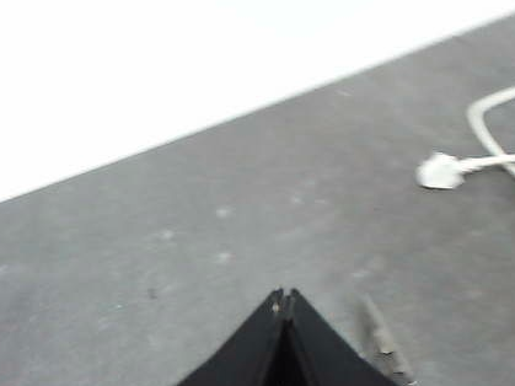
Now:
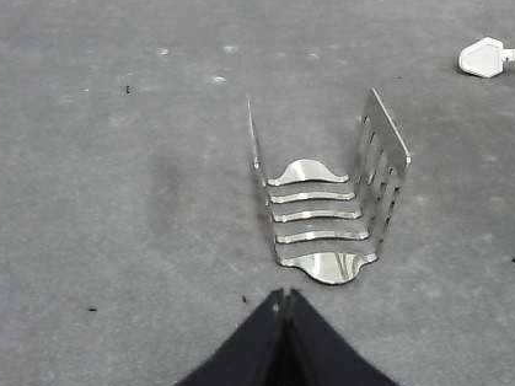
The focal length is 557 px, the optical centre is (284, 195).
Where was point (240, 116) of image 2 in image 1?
[254, 301]
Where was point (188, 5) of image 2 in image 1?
[169, 163]
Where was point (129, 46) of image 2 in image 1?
[135, 237]
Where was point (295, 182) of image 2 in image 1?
hidden
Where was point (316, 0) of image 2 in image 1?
[279, 123]
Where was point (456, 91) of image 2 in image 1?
[427, 214]
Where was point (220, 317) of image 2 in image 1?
out of view
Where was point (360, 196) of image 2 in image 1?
hidden
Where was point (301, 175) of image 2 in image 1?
hidden
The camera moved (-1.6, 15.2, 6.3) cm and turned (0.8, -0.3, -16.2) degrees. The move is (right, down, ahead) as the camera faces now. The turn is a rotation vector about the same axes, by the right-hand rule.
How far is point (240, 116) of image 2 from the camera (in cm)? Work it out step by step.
In image 1: (254, 301)
Lens distortion: small
With the camera's turn undone = (254, 301) rotated by (-0.8, 0.3, 16.2) degrees = (227, 297)
Disparity in y = 297 - 116 = 181 px
Pixels from centre = 297 - 195 = 102 px
Depth = (focal length · move down - pixels from centre · move ahead) / disparity = (557 · 15.2 - 102 · 6.3) / 181 = (8466.4 - 642.6) / 181 = 7823.8 / 181 = 43.2 cm
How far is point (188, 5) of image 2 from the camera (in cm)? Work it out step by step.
In image 1: (169, 163)
Lens distortion: small
With the camera's turn undone = (169, 163) rotated by (-0.8, 0.3, 16.2) degrees = (184, 140)
Disparity in y = 140 - 5 = 135 px
Pixels from centre = 140 - 195 = -55 px
Depth = (focal length · move down - pixels from centre · move ahead) / disparity = (557 · 15.2 - (-55) · 6.3) / 135 = (8466.4 - (-346.5)) / 135 = 8812.9 / 135 = 65.3 cm
